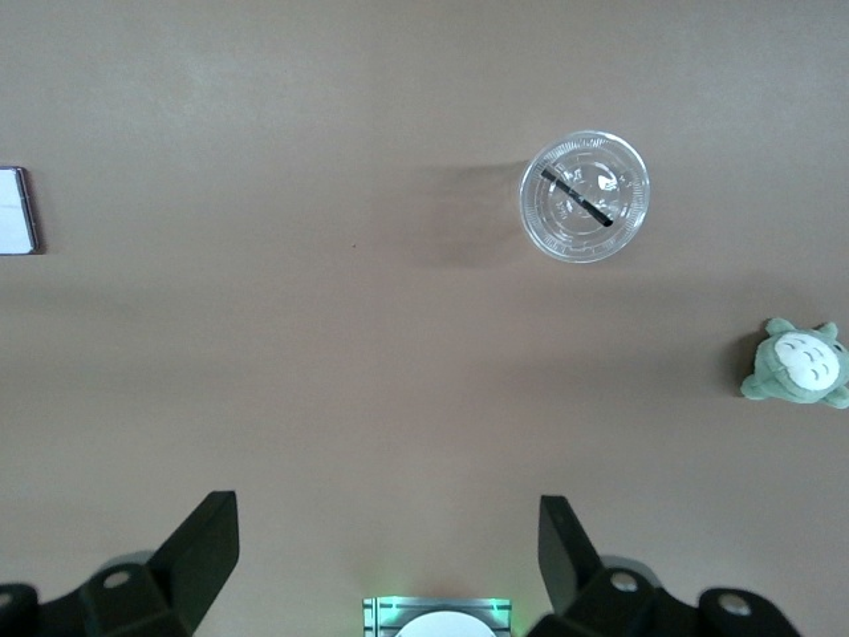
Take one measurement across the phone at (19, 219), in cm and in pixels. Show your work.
Actual span ≈ 8.8 cm
Endpoints: (19, 167), (19, 255)
Apparent span = 255 - 167 = 88 px
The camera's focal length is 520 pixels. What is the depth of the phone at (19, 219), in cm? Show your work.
Distance from the camera = focal length * actual span / apparent span = 520 * 8.8 / 88 = 52.0 cm
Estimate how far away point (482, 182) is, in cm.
52.0
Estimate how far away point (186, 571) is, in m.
0.117
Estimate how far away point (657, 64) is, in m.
0.489
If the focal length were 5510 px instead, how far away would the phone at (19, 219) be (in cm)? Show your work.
Distance from the camera = focal length * actual span / apparent span = 5510 * 8.8 / 88 = 551.0 cm
